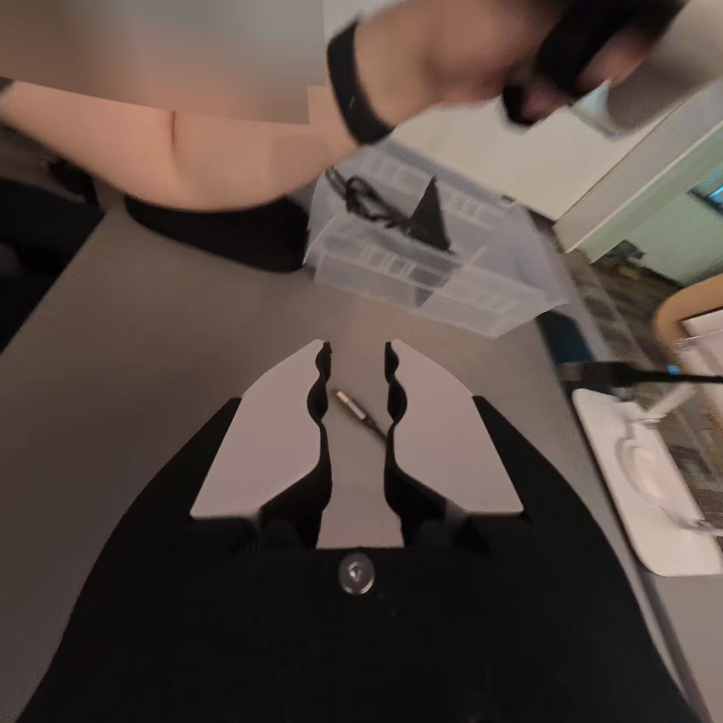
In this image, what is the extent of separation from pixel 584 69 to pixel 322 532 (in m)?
0.29

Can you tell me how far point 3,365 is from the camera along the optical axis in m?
0.20

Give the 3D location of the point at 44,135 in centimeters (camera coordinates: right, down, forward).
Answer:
(-23.8, -16.9, 22.7)

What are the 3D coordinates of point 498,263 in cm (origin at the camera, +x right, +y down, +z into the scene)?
(21.0, -15.1, 46.4)

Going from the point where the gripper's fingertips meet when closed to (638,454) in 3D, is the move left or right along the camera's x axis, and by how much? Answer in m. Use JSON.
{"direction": "right", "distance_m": 0.376}

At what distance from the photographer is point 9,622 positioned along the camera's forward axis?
0.15m

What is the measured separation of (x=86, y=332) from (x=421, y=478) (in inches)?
10.90

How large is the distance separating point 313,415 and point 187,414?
181mm

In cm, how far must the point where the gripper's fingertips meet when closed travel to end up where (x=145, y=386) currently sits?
18.2

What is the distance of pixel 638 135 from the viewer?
8.125ft

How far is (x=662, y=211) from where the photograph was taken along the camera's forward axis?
3.06 meters

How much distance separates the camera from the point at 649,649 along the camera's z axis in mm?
45

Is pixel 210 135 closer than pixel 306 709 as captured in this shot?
No

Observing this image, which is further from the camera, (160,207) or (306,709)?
(160,207)

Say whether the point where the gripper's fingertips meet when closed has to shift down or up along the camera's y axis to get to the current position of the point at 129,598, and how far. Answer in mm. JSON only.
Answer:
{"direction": "down", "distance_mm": 46}

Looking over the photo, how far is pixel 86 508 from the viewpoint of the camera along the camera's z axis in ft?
0.59

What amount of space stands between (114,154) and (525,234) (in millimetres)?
470

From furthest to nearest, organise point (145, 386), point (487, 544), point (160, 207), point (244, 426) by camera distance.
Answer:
point (160, 207), point (145, 386), point (244, 426), point (487, 544)

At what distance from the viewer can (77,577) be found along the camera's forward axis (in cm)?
16.6

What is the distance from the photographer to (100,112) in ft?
0.72

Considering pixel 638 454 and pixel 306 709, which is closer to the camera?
pixel 306 709

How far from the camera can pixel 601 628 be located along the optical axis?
0.155 feet

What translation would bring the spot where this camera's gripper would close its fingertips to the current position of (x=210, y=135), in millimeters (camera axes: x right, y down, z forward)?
(-117, -170, 92)

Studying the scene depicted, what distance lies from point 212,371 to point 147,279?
0.351ft

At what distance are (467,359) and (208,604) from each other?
37.9 centimetres

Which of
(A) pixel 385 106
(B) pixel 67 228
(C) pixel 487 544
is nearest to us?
(C) pixel 487 544

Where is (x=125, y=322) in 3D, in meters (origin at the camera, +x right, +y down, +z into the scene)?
(-0.189, -0.031, 0.244)
